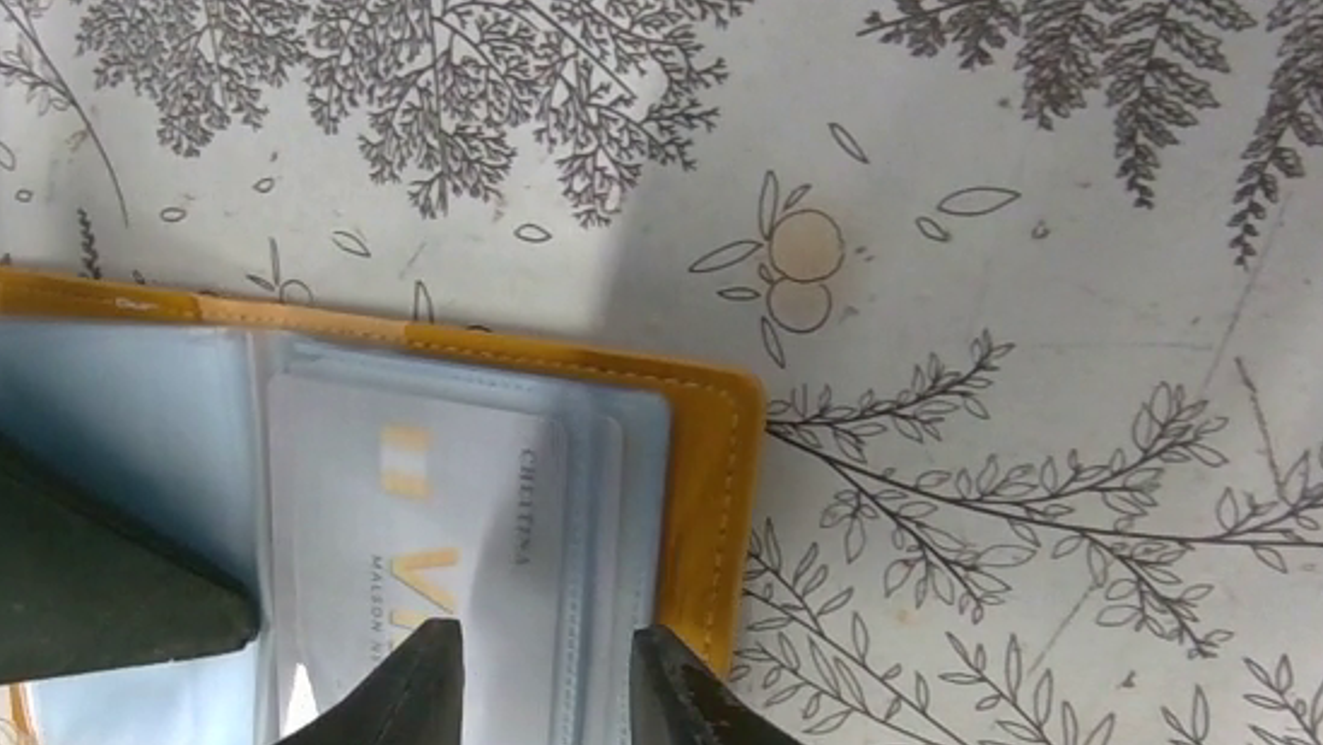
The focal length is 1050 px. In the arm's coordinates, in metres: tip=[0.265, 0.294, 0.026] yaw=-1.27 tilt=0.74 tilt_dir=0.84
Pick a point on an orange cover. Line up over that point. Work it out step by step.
Orange cover: at (714, 394)
Spot straight below the gripper: (572, 626)
Offset right in the image ~ 0.018 m
Offset up in the image ~ 0.035 m
Image right, in the arm's axes = (cos(yaw), sin(yaw)) = (cos(-1.27), sin(-1.27)) = (0.296, -0.955)
Image up, in the arm's axes = (-sin(yaw), cos(yaw)) = (0.955, 0.296)
Move = offset right * image right + offset up * image up = 0.018 * (0.296, -0.955) + 0.035 * (0.955, 0.296) = (0.039, -0.007) m
Target = tip + move = (0.265, 0.294) + (0.039, -0.007) = (0.304, 0.287) m
Length of the move = sqrt(0.039**2 + (-0.007)**2) = 0.040 m
Lined up before moving (within 0.02 m)? 0.040 >= 0.02, so no
